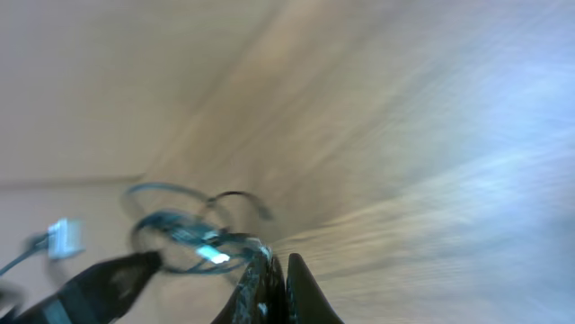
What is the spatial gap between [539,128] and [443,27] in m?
0.14

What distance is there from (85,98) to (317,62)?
47.2 cm

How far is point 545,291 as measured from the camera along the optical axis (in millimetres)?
273

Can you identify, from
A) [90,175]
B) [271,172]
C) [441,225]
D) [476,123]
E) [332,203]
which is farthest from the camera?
[90,175]

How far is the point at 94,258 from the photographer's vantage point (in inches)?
35.85

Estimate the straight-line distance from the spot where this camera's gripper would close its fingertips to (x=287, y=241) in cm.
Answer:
43.4

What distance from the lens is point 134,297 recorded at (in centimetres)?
34.6

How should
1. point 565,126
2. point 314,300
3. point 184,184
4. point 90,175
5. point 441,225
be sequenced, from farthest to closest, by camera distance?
point 90,175 → point 184,184 → point 441,225 → point 565,126 → point 314,300

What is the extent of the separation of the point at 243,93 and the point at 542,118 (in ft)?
1.53

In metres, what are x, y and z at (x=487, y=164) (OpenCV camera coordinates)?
(0.211, 0.004, 0.301)

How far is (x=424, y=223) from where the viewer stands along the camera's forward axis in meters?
0.35

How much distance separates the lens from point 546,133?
268 millimetres

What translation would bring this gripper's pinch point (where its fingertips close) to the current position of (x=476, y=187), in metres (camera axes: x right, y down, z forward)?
(0.205, -0.006, 0.214)

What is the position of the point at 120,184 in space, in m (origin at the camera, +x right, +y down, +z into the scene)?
(-0.590, 0.088, 1.043)

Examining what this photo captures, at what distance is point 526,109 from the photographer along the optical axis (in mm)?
278

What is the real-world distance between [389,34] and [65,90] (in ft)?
1.89

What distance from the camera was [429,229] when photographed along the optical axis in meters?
0.34

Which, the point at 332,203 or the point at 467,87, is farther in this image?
the point at 332,203

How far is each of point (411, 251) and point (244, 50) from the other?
0.47 m

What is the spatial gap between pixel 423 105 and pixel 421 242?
0.17 metres

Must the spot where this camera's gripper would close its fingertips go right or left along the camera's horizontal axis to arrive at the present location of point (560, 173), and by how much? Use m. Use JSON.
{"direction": "right", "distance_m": 0.251}

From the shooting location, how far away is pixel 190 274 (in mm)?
787

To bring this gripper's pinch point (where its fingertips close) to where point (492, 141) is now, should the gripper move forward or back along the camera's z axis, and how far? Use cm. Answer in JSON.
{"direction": "forward", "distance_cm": 20.3}

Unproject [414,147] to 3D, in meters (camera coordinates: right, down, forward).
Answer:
(0.158, -0.016, 0.355)

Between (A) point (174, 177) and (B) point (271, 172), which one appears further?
(A) point (174, 177)

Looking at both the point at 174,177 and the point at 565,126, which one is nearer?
the point at 565,126

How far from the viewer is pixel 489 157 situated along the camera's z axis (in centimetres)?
30.1
